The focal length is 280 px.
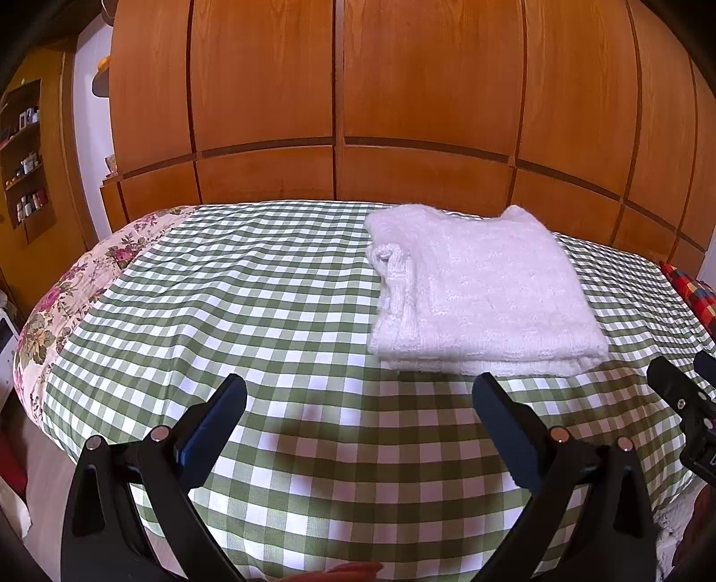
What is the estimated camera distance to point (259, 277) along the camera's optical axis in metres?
0.359

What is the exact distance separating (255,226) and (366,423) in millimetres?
413

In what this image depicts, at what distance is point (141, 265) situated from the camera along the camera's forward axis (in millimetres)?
384

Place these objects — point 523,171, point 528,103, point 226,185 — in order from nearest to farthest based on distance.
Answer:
point 528,103 → point 523,171 → point 226,185

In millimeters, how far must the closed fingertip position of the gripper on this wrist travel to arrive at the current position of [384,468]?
97

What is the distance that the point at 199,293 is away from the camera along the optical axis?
1.028 feet

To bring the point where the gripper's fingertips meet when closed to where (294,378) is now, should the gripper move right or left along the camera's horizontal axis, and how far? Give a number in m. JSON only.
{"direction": "left", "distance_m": 0.054}

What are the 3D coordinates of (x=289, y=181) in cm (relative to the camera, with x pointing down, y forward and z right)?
(-27.6, 59.3, -15.5)

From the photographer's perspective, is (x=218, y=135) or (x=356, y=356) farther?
(x=218, y=135)

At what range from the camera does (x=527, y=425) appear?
67mm

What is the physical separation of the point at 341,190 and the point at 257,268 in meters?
0.318

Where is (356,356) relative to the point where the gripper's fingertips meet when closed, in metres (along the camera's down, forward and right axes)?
(0.019, 0.127, 0.001)

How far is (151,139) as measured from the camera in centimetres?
54.2

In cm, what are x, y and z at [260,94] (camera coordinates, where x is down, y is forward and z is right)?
(-44.9, 45.7, -21.0)

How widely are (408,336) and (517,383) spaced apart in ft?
0.410

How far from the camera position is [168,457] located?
55mm

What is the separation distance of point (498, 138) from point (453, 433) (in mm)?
582

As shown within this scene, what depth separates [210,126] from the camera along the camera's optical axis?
0.517 meters

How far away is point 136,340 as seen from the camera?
0.249m

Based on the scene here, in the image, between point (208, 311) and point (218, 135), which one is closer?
point (208, 311)

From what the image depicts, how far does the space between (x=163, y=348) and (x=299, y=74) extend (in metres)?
0.552

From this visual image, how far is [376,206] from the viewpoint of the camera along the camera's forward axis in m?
0.553

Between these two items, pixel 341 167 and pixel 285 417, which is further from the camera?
pixel 341 167

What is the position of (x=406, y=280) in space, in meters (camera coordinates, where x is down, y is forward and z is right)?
(-0.016, 0.235, 0.043)

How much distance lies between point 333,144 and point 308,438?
554mm

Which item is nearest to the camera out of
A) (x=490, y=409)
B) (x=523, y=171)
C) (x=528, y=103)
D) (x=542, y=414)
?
(x=490, y=409)

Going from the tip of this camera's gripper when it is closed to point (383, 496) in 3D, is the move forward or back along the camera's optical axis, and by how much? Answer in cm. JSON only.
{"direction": "forward", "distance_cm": 2.3}
